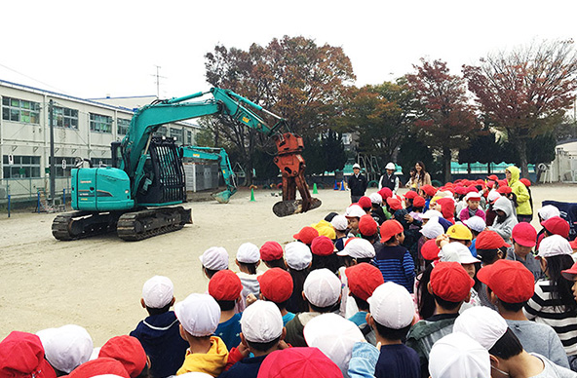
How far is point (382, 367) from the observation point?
217 centimetres

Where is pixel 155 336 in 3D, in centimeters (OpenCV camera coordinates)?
(-97, 107, 299)

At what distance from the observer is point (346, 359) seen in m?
2.08

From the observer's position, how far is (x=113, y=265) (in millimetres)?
8924

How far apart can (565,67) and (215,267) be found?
107 ft

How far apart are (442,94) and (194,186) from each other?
68.5 ft

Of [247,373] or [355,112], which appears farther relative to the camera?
[355,112]

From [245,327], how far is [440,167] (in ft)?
118

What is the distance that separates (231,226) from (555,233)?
11098 millimetres

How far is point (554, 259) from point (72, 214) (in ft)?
40.5

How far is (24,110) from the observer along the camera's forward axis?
2328 cm

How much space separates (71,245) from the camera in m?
11.2

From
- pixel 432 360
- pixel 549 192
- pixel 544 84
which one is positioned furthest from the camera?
pixel 544 84

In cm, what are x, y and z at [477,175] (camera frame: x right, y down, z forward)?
(1631, -115, 3601)

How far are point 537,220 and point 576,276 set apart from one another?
1083 cm

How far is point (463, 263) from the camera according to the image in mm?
3557

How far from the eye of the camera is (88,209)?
1175 centimetres

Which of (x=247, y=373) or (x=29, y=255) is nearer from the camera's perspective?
(x=247, y=373)

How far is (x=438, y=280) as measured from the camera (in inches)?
106

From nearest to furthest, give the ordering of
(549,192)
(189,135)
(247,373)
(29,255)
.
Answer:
1. (247,373)
2. (29,255)
3. (549,192)
4. (189,135)

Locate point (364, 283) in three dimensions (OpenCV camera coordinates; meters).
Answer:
(0.51, 0.65, 2.82)

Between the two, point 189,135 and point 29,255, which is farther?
point 189,135

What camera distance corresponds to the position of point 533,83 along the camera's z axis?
28.9 m
